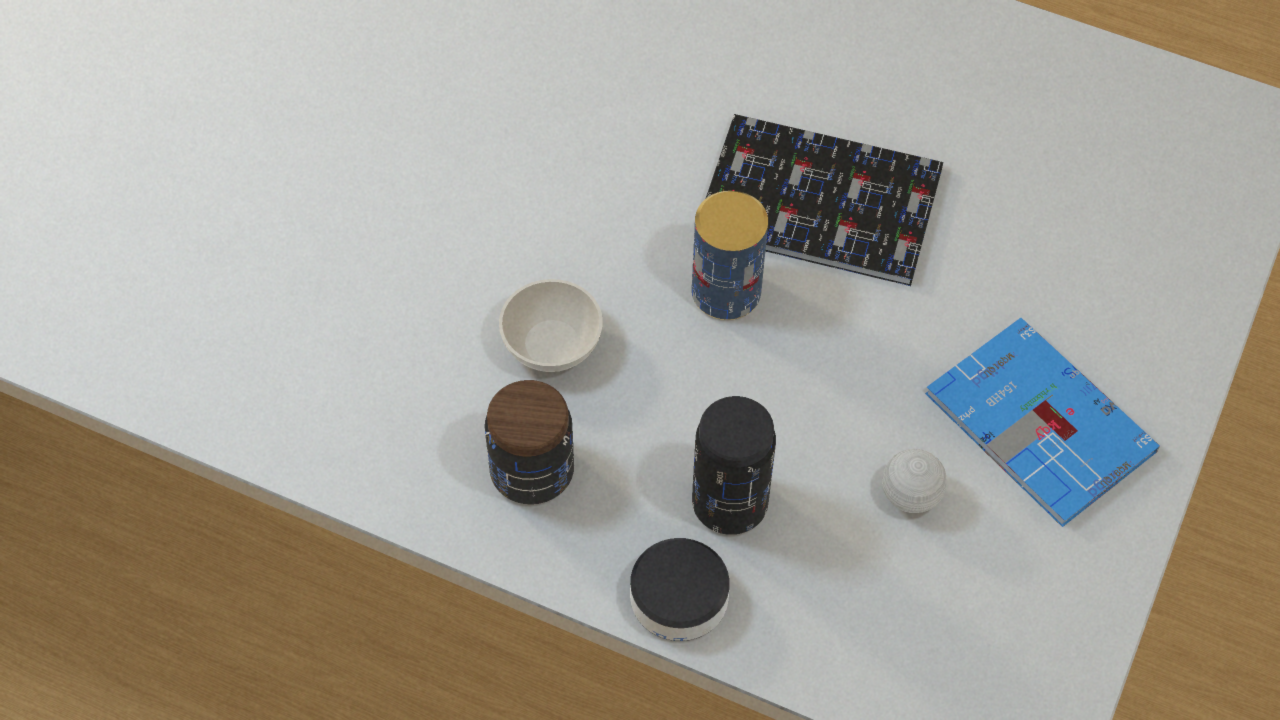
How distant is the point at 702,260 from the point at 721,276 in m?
0.023

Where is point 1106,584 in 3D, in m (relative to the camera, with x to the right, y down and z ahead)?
(0.407, 0.196, 1.806)

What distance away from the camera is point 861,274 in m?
1.977

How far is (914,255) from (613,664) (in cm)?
75.0

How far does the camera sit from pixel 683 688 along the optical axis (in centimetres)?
247.0

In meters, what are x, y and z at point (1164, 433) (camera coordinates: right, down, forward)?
(0.477, 0.067, 1.887)

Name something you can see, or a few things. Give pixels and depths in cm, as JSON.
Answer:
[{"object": "jar", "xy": [733, 465], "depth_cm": 172.2}]

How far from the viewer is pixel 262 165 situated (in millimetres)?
2042

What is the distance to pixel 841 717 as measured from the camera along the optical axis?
5.707ft

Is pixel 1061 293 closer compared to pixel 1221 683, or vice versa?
pixel 1061 293

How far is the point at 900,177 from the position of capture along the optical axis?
2.023 meters

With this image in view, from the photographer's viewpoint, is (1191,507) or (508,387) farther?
(1191,507)

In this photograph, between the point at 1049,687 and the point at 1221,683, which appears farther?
the point at 1221,683

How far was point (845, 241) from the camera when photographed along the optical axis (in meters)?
1.983

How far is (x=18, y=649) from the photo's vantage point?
2.491 metres

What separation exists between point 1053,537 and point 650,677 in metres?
0.770

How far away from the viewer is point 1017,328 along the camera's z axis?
1.931 metres

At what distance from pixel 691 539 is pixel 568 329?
25.9 centimetres
